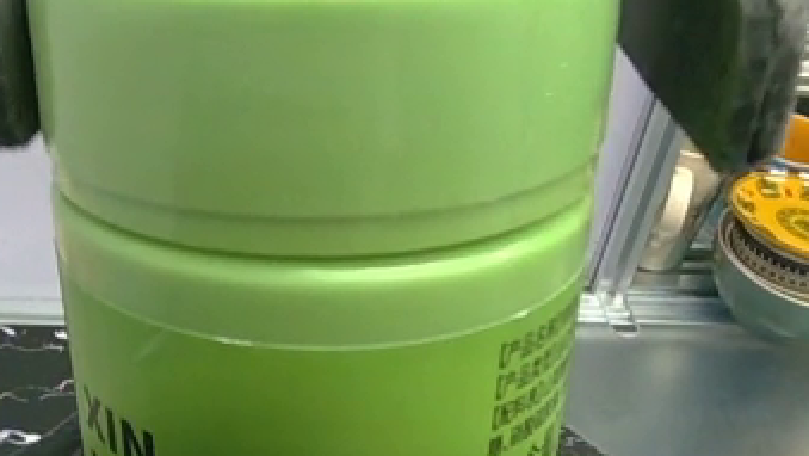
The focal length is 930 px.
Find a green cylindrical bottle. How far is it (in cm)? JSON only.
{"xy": [323, 122], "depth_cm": 6.3}
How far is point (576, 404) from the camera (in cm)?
74.2
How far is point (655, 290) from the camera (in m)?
0.856
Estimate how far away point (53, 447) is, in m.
0.110
